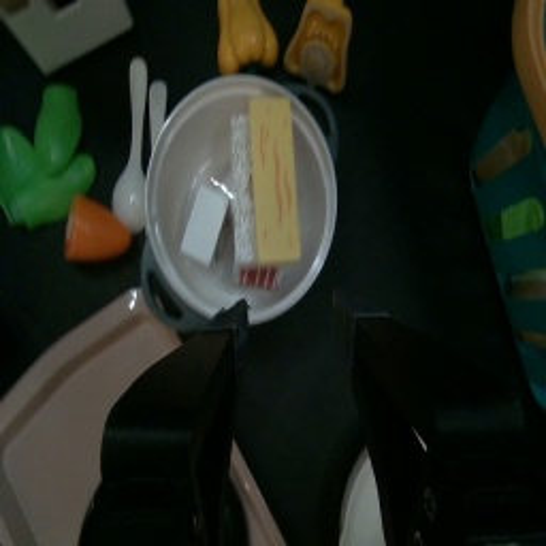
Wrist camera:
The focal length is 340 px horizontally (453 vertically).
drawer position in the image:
not in this picture
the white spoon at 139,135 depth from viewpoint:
248 mm
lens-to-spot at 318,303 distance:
260 mm
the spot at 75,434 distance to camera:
231 mm
